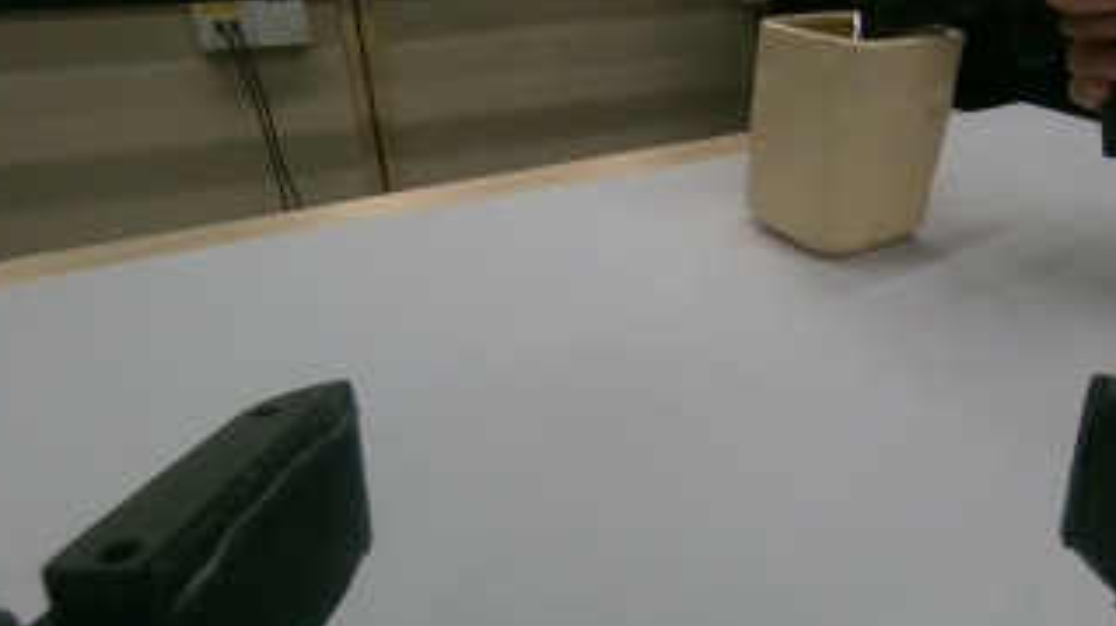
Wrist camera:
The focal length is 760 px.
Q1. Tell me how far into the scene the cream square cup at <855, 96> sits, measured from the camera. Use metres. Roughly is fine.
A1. Around 0.35 metres.

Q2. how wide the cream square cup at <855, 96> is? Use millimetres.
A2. 94 millimetres or so.

